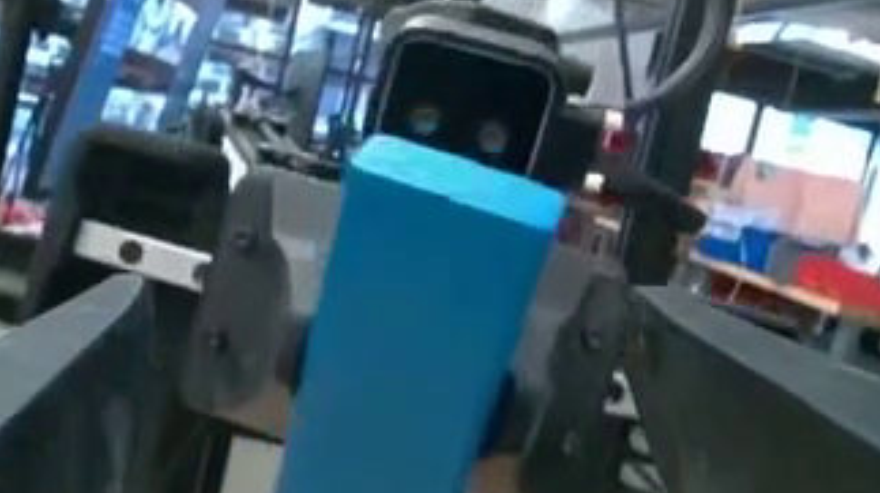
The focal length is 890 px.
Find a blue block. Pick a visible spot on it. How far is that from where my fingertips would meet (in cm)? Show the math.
Where the fingertips would meet: pixel (408, 326), depth ~ 11.0 cm
Blue block: pixel (448, 221), depth ~ 12.2 cm
Forward = object depth - fingertip depth = 12.2 - 11.0 = 1.2 cm
Right of the fingertips ~ 0.7 cm
Down from the fingertips ~ -1.2 cm
Distance = sqrt(forward**2 + right**2 + down**2) = sqrt(1.2**2 + 0.7**2 + (-1.2)**2) = 1.8 cm
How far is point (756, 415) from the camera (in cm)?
7.8
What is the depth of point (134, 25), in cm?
118.5
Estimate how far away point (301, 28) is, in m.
5.014
